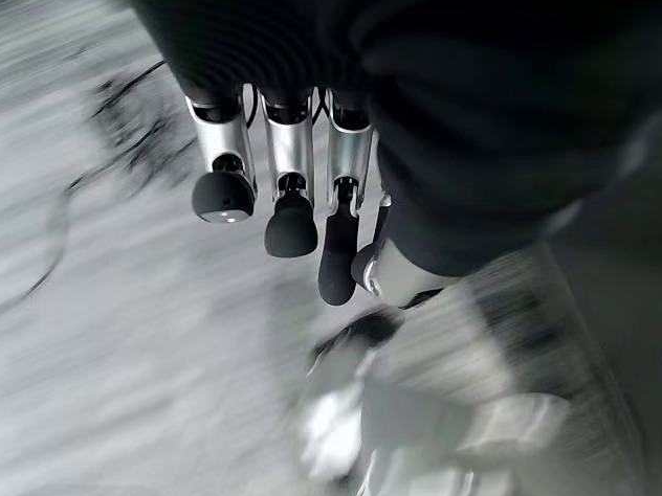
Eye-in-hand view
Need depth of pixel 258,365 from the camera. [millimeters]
642 mm.
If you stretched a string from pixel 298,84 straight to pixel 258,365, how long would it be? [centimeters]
64.6 cm.
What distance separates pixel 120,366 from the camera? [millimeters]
667 mm.
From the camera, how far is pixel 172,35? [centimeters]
6.5 cm.
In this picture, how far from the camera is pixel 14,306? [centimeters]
71.9 cm.
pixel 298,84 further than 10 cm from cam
Nope.
